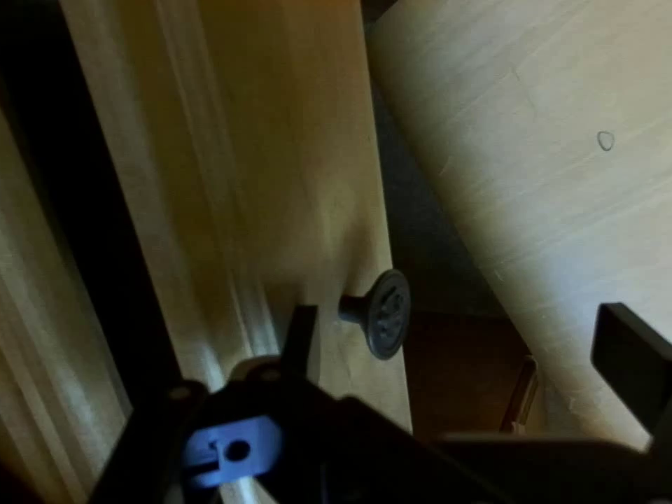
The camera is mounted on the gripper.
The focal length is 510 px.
Input: For this image, determine the depth of the drawer at (282, 175).
[A] 6.1 in
[B] 13.2 in
[C] 28.4 in
[D] 61.3 in
Output: [A]
Input: What's the straight distance from the spot at pixel (316, 64) over to the drawer at (282, 175)?
[A] 0.9 in
[B] 1.6 in
[C] 0.5 in
[D] 0.3 in
Output: [B]
Input: camera to the spot at pixel (530, 115) longer than camera to the spot at pixel (268, 291)?
[A] No
[B] Yes
Output: [B]
